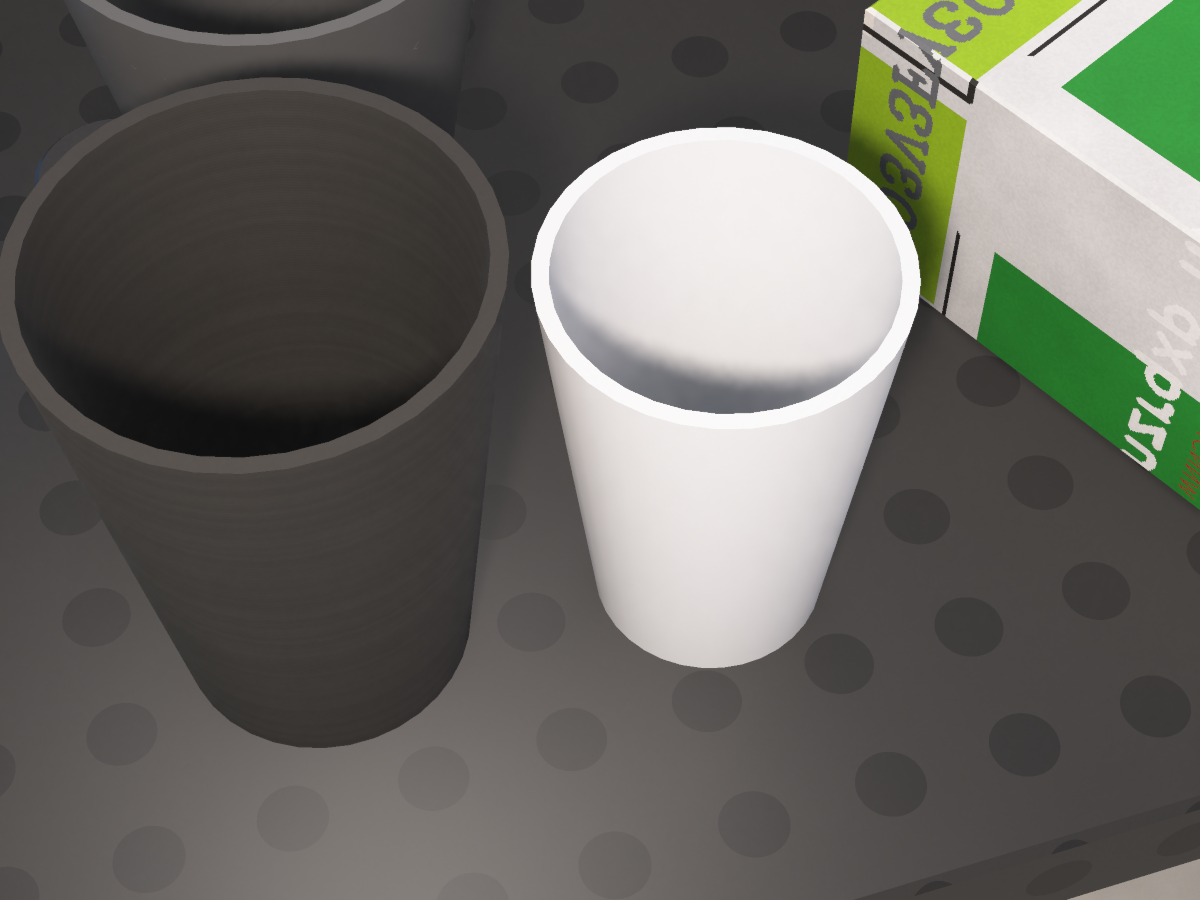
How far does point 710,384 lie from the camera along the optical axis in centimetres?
45.0

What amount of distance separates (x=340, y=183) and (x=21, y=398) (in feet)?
0.406

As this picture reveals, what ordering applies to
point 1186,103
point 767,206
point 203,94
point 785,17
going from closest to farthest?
1. point 203,94
2. point 767,206
3. point 1186,103
4. point 785,17

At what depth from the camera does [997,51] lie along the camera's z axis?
0.448 meters

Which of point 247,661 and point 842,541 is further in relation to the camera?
point 842,541

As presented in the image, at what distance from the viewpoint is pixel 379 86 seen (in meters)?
0.452

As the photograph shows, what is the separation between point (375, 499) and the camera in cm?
36.1

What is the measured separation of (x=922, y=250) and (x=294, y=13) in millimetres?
156

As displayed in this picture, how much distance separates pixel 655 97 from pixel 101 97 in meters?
0.131

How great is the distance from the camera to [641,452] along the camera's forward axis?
1.247ft

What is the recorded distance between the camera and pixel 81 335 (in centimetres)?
39.2

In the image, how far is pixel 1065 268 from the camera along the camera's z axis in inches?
17.94

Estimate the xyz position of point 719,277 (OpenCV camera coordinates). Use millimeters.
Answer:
(22, -32, 428)

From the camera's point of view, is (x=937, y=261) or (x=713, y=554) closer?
(x=713, y=554)

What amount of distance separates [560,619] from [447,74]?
0.380 feet

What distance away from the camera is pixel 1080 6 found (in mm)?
455

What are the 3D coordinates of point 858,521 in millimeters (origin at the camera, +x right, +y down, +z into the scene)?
(53, 15, 469)
